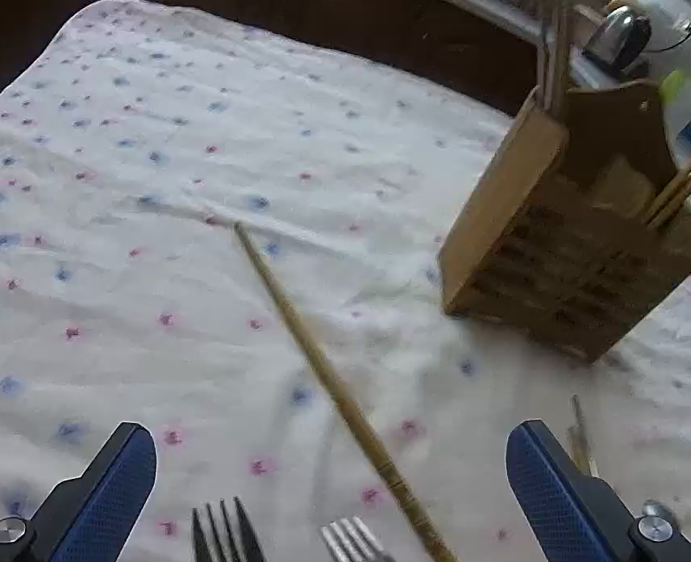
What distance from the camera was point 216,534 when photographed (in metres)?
0.190

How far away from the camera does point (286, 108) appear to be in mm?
447

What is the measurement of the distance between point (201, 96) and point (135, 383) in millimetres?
286

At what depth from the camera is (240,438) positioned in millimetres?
228

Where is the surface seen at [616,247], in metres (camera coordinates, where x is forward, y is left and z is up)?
(0.295, -0.177, 0.023)

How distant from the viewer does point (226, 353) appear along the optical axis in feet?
0.844

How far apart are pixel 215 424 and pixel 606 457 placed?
27.4 centimetres

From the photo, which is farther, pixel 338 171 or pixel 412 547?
pixel 338 171

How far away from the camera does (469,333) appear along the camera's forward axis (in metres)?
0.341

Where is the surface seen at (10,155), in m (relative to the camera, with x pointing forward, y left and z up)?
(0.287, 0.232, 0.090)

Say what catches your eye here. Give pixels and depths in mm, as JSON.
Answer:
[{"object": "wooden chopstick", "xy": [344, 414], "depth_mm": 260}, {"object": "wooden utensil holder", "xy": [574, 241], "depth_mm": 294}]

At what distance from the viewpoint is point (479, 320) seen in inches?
13.92

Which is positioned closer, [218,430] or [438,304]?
[218,430]

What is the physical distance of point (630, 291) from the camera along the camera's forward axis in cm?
32.3

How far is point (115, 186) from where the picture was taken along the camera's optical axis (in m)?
0.306

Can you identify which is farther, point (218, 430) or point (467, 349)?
point (467, 349)

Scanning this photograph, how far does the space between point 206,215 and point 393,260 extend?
13.4 cm

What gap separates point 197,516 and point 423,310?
0.663 ft
